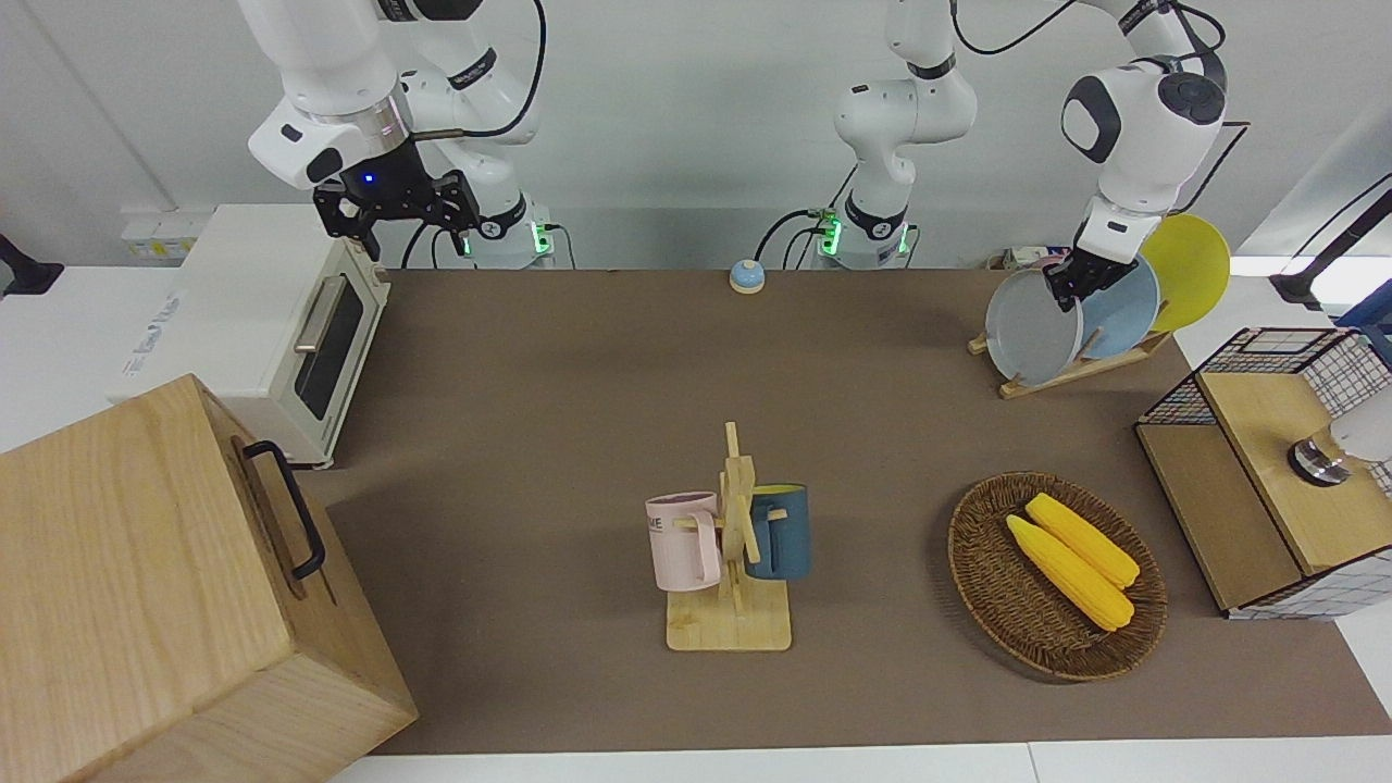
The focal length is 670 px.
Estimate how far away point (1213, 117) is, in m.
0.705
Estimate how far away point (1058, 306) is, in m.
1.000
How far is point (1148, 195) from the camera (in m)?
0.781
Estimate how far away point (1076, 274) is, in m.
0.928
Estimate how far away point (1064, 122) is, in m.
0.839
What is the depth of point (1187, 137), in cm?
71.4
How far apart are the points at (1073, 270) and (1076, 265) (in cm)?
0.7
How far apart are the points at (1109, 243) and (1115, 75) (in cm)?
19.3
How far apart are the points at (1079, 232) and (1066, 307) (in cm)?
14.0
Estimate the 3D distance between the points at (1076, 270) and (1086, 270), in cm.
1.5
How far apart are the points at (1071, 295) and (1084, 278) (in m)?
0.040
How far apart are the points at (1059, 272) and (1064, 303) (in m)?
0.084
